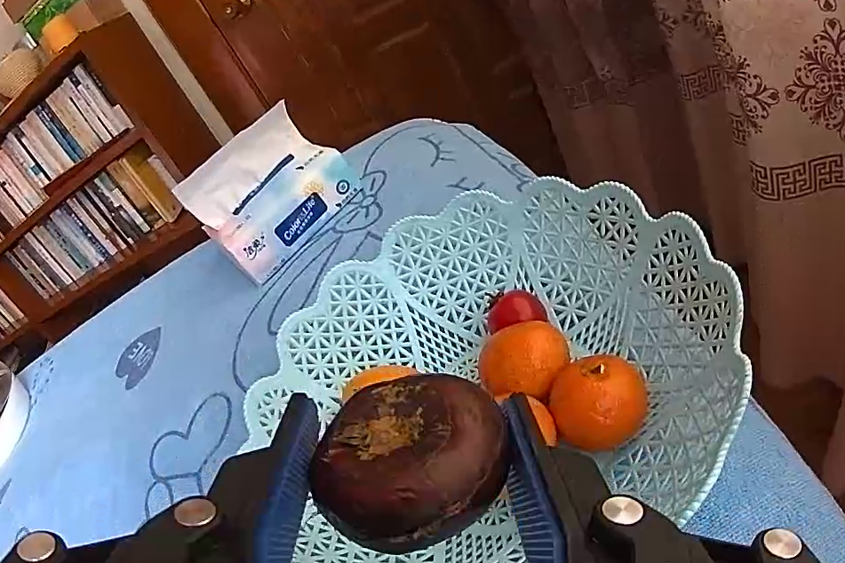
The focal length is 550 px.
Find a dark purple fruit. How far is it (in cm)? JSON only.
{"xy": [410, 461], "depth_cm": 9.6}
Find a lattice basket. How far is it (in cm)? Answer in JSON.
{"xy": [666, 258], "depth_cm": 21.4}
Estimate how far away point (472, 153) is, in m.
0.450
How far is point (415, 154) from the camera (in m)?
0.477
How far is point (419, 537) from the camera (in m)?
0.094
